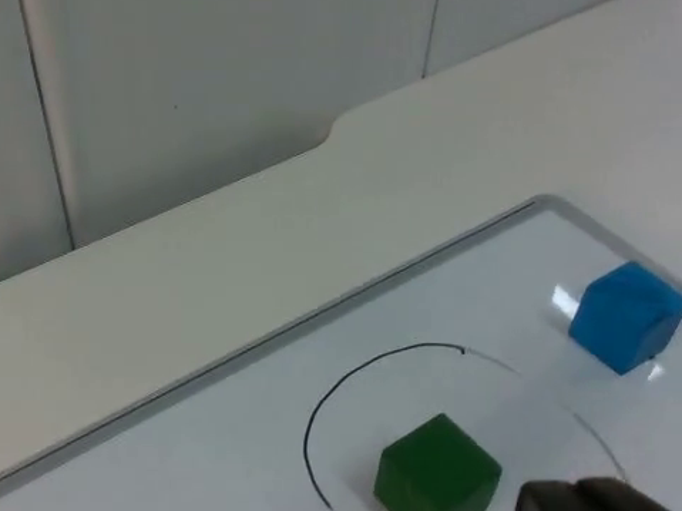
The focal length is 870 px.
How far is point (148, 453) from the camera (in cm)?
57.3
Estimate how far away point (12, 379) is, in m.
0.625
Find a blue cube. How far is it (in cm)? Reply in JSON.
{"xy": [622, 315], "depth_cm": 58.9}
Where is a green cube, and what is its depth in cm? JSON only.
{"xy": [436, 480], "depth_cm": 49.3}
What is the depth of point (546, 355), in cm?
62.7
